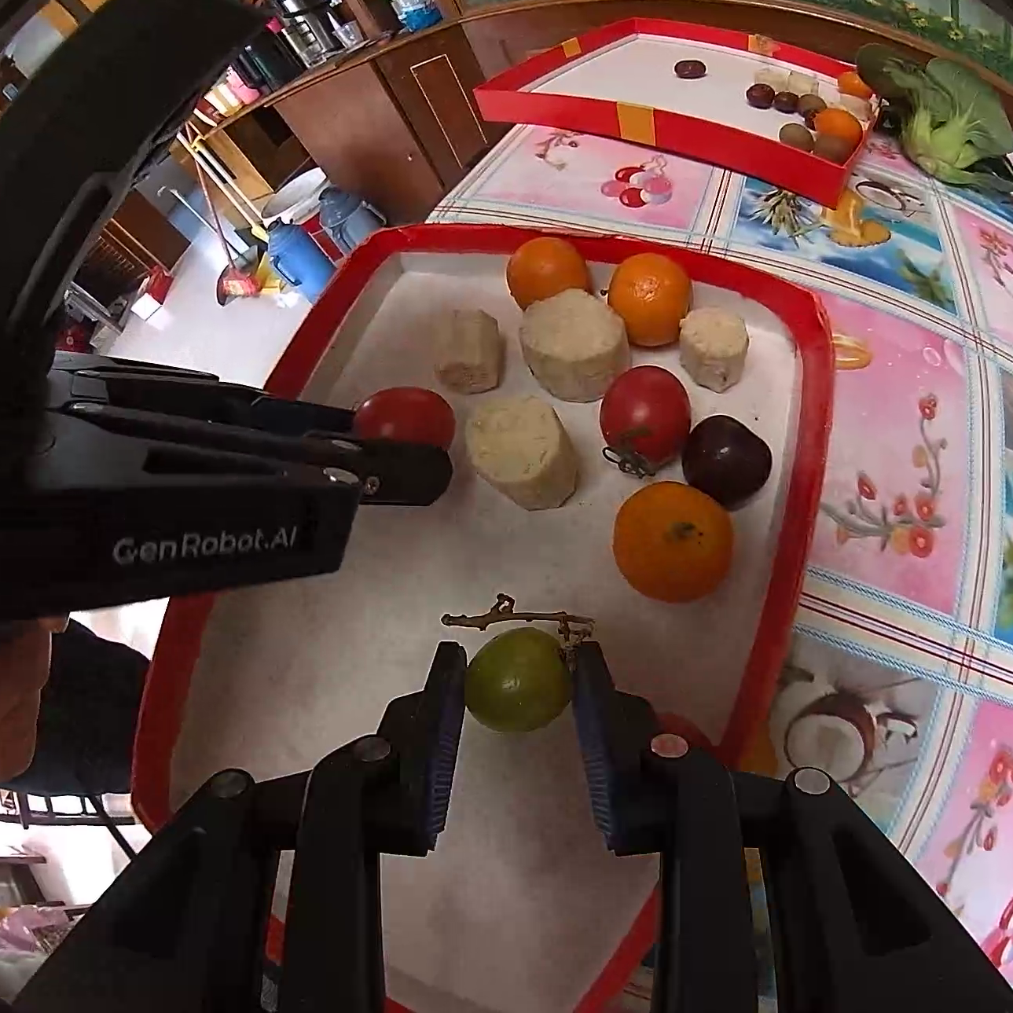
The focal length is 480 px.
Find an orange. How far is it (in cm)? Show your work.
Position in the image: (674, 535)
Opposite edges: (666, 601), (679, 482)
Apparent size = sqrt((679 - 666)^2 + (601 - 482)^2) = 120 px
Actual size: about 3.3 cm
Distance from the camera = focal length * actual size / apparent size = 480 * 3.3 / 120 = 13.2 cm
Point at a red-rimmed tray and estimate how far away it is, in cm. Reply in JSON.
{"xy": [251, 684], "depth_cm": 17.4}
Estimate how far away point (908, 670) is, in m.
0.117
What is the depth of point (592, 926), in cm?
11.8
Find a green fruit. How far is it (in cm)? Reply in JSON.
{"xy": [517, 677], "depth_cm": 10.9}
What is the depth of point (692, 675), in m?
0.137
